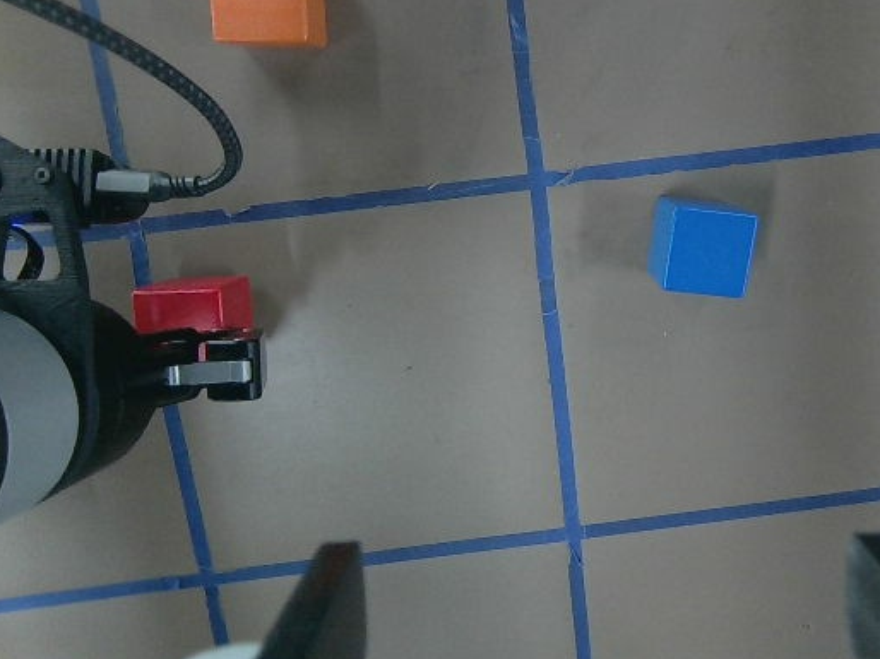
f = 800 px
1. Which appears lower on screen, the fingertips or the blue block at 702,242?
the fingertips
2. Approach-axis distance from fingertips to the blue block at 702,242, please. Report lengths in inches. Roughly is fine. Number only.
12
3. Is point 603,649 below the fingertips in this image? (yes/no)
yes
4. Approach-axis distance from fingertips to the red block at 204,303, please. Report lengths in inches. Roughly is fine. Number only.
11
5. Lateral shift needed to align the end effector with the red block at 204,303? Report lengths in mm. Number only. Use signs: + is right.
-201
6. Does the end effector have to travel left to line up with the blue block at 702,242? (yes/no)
no
